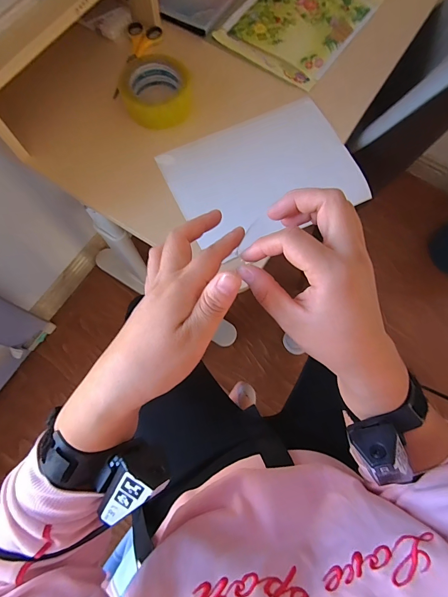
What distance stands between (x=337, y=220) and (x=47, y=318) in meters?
1.119

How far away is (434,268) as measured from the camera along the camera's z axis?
117.7 centimetres

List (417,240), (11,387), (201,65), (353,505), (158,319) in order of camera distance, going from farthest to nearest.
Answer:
(417,240), (11,387), (201,65), (353,505), (158,319)

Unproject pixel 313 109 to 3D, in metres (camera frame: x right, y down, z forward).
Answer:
(0.146, -0.309, 0.534)

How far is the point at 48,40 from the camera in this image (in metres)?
0.456

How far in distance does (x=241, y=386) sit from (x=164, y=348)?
64.2 cm

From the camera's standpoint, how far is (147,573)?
25.3 cm

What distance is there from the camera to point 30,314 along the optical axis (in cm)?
102.5

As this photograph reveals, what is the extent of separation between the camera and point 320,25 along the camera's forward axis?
58.2 cm

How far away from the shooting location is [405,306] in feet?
3.780

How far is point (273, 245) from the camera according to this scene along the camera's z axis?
225mm

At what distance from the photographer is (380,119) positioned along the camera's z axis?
1.693 ft

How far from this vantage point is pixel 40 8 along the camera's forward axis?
450 millimetres

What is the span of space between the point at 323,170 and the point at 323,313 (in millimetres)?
382

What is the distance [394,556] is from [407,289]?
108.8 centimetres

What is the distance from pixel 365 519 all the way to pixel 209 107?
23.05 inches

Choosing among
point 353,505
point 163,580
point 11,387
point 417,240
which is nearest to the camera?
point 163,580

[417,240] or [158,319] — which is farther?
[417,240]

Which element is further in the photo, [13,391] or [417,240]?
[417,240]

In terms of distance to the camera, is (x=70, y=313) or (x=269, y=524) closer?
(x=269, y=524)

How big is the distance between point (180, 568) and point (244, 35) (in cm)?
75.1

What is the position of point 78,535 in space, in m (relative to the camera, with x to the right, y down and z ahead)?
(-0.111, 0.182, 0.252)

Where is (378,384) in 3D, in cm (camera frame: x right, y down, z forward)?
(11.7, 6.5, 24.7)
